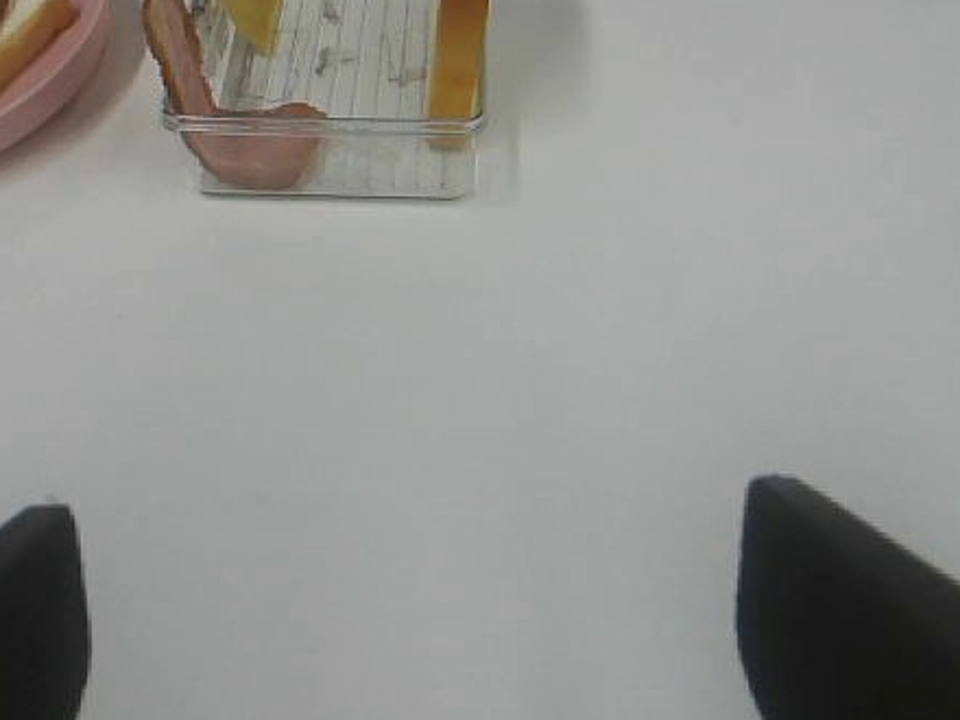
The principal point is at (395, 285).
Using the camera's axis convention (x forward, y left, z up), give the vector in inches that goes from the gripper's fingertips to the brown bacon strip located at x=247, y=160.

(13.3, 2.4, 3.3)

